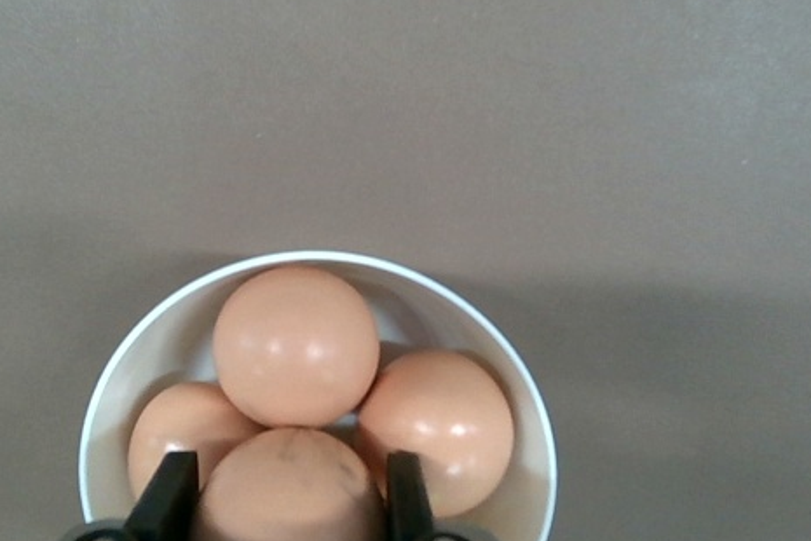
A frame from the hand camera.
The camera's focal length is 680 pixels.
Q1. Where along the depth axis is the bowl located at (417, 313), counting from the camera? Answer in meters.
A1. 0.194

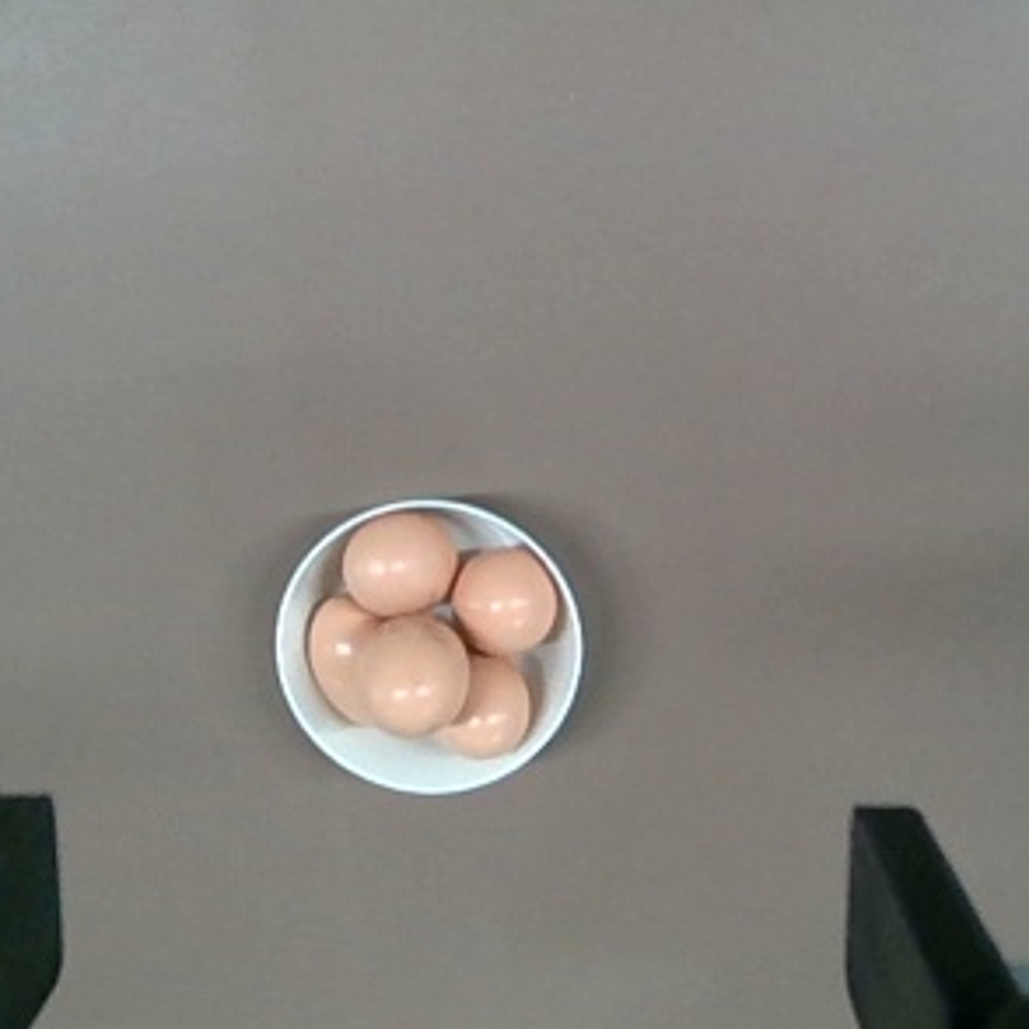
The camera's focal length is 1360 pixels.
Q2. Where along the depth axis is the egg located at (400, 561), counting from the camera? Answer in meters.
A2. 0.512

